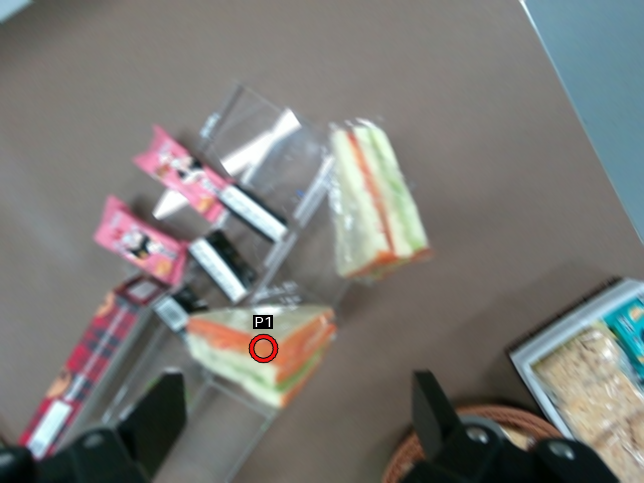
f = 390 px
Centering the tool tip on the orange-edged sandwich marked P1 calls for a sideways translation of 1.7 inches left.
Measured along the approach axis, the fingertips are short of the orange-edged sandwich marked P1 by 6.0 inches.
